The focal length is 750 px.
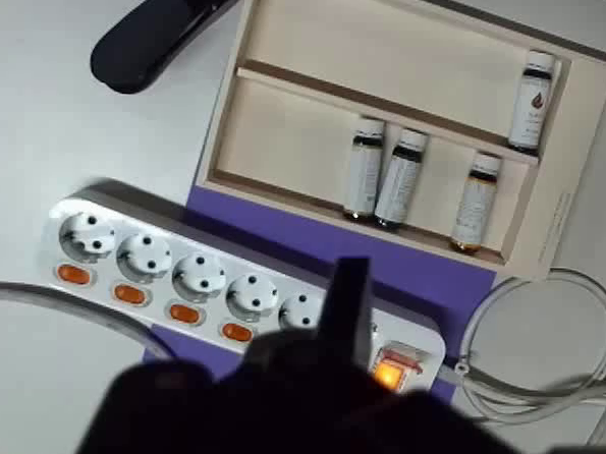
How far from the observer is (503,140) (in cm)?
58.3

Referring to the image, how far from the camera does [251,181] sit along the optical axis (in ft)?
1.964

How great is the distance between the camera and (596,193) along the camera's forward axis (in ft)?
1.960

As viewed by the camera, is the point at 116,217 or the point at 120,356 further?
the point at 120,356

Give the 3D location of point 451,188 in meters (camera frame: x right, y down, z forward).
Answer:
(0.119, -0.031, 0.590)

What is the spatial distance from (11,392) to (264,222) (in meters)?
0.242

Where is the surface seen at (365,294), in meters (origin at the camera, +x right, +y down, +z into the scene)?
(0.012, 0.013, 0.141)

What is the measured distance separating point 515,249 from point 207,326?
250 mm

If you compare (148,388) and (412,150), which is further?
(412,150)

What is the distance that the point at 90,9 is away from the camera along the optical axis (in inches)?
22.85

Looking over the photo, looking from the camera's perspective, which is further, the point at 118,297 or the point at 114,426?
the point at 118,297

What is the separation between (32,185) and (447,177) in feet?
1.042

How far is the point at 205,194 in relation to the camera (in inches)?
23.97

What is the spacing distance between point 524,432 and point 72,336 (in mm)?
387

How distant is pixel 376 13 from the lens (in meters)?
0.564

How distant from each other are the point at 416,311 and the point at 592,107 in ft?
0.731

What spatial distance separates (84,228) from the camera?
594 mm

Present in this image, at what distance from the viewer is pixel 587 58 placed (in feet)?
1.842

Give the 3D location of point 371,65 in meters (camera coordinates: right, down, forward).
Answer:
(0.053, -0.125, 0.574)

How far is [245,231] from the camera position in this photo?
2.016 feet

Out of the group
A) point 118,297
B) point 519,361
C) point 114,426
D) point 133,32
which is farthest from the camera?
point 519,361

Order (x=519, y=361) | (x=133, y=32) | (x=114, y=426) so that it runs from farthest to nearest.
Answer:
(x=519, y=361), (x=133, y=32), (x=114, y=426)

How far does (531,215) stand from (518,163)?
4.4 cm
